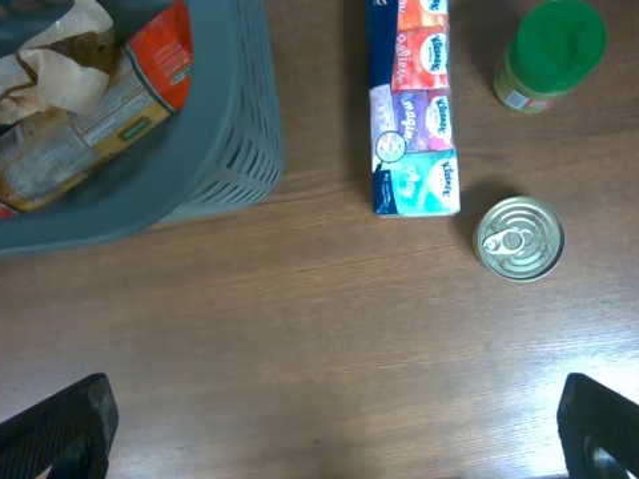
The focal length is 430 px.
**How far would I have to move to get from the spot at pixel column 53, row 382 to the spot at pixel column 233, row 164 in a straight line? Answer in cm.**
38.9 centimeters

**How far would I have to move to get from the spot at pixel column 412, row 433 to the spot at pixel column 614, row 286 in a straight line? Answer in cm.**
23.8 centimeters

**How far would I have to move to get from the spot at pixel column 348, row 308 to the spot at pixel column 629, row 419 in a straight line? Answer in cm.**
36.6 centimeters

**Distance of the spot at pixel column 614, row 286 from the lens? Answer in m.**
0.390 meters

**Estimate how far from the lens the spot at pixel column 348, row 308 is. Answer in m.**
0.433 meters

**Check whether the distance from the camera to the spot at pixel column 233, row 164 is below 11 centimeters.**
No

